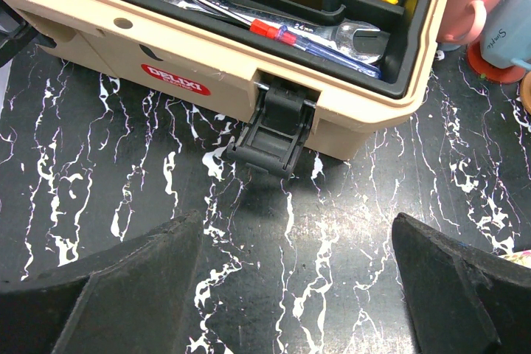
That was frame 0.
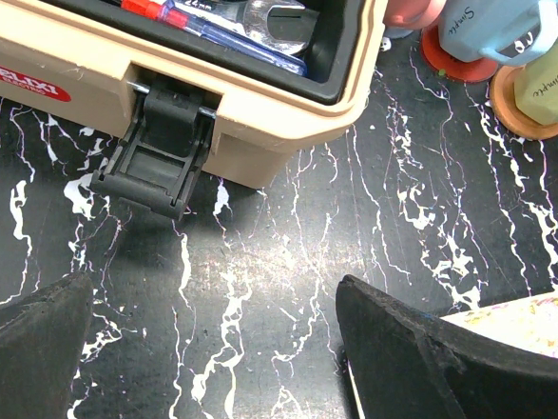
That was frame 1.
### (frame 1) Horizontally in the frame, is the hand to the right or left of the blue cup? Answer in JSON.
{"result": "left"}

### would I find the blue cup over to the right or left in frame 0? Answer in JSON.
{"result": "right"}

